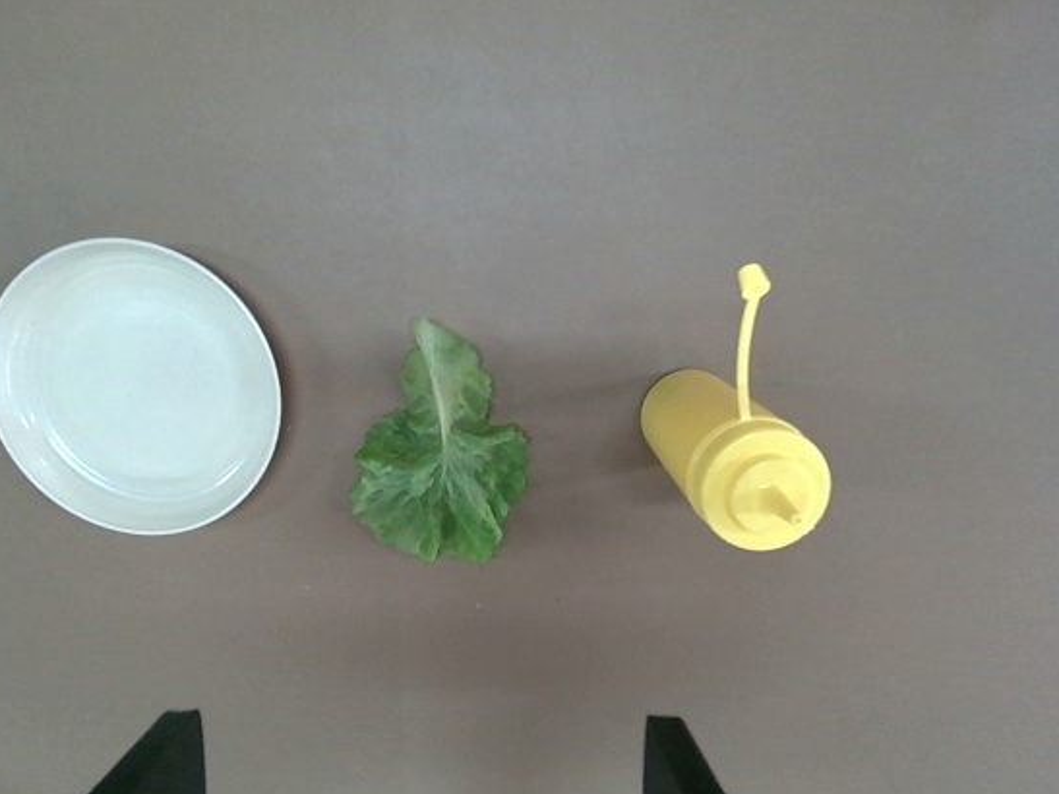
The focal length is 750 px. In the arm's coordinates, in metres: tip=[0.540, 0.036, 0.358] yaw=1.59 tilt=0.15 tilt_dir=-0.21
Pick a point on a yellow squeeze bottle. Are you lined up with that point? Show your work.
Yellow squeeze bottle: at (754, 477)
Where the gripper would land: (476, 415)
Gap right in the picture ≈ 0.133 m
Gap up in the picture ≈ 0.001 m
Picture right, in the arm's axes = (cos(yaw), sin(yaw)) = (cos(1.59), sin(1.59)) = (-0.019, 1.000)
Picture up, in the arm's axes = (-sin(yaw), cos(yaw)) = (-1.000, -0.019)
Move = gap right × picture right + gap up × picture up = 0.133 × (-0.019, 1.000) + 0.001 × (-1.000, -0.019) = (-0.004, 0.133) m
New position = tip + move = (0.540, 0.036) + (-0.004, 0.133) = (0.536, 0.169) m
Distance to move = √((-0.004)² + 0.133²) = 0.133 m
Lined up (within 0.02 m)? 0.133 ≥ 0.02, so no
